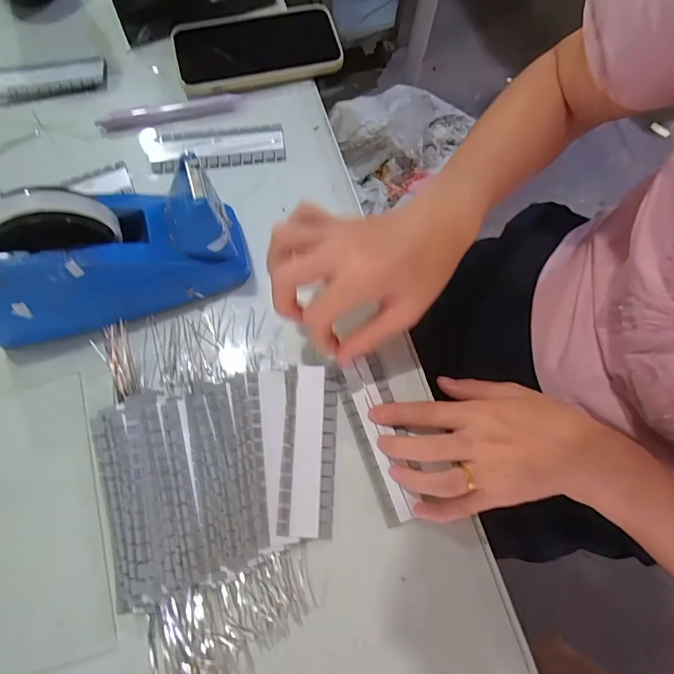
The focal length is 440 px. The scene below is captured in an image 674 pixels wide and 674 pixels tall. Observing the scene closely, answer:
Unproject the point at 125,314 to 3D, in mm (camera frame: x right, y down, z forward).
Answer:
(-173, -18, 351)

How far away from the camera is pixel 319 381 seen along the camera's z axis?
13.85 inches

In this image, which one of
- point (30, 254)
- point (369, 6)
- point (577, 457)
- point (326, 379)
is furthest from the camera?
point (369, 6)

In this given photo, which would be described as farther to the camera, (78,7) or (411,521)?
(78,7)

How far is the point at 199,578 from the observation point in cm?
29.5

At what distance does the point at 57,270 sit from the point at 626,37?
0.379 meters

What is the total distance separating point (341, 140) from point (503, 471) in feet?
2.559

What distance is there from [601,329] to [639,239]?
95 mm

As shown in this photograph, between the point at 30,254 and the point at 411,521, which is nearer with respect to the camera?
the point at 30,254

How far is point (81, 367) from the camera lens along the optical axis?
1.149 ft

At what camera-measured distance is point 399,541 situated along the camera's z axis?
32.4 cm

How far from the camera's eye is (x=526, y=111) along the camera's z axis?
0.349 m

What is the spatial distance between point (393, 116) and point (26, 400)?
2.800ft

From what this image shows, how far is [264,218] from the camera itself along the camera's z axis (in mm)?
403

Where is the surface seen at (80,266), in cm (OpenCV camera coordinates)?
(-17.3, -4.8, 28.9)

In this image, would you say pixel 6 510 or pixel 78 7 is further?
pixel 78 7

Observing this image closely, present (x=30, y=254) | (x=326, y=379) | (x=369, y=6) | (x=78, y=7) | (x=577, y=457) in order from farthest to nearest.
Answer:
(x=369, y=6)
(x=78, y=7)
(x=326, y=379)
(x=577, y=457)
(x=30, y=254)

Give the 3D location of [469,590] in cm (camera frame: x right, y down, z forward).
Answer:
(9.3, 17.9, 31.8)

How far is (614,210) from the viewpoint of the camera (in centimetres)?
39.7

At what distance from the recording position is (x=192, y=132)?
415mm

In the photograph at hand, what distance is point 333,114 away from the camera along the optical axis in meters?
0.878

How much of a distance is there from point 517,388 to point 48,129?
48.3 centimetres

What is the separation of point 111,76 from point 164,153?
10.8 cm
